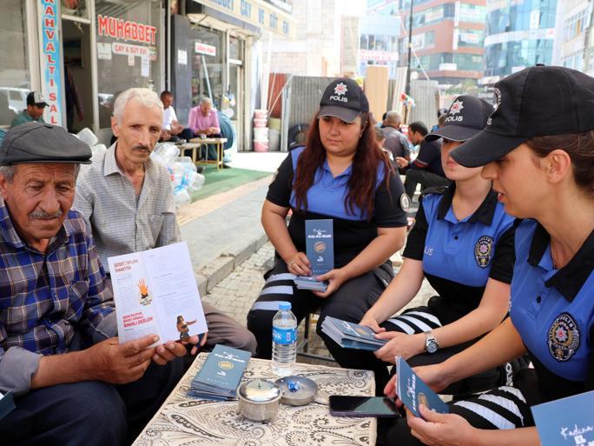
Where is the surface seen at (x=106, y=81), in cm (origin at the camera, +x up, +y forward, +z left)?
(247, 890, 332)

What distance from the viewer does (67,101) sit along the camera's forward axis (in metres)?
8.06

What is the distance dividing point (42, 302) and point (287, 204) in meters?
1.73

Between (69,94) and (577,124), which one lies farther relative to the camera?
(69,94)

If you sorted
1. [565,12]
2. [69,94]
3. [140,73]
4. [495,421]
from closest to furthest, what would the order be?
[495,421]
[69,94]
[140,73]
[565,12]

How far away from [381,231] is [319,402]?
146 cm

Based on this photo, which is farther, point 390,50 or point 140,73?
point 390,50

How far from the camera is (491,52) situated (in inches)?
2918

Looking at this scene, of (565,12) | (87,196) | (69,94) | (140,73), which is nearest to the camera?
(87,196)

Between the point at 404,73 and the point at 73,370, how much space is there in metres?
19.7

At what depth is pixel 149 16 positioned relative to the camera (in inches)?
388

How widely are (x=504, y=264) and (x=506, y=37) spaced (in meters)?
79.1

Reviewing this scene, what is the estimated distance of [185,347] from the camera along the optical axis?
228cm

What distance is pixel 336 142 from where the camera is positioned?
319 cm

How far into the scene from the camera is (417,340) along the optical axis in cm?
235

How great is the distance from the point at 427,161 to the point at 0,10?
5.96 m

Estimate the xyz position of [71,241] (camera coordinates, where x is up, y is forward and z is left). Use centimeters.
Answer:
(-8, 220, 97)

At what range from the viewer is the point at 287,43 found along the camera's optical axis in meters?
24.7

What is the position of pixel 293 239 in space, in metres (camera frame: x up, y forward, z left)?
(-0.11, 3.38, 0.02)

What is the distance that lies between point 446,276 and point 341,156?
1061mm

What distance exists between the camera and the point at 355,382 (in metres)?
2.15

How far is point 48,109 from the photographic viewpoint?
6975mm

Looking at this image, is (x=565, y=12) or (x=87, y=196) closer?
(x=87, y=196)
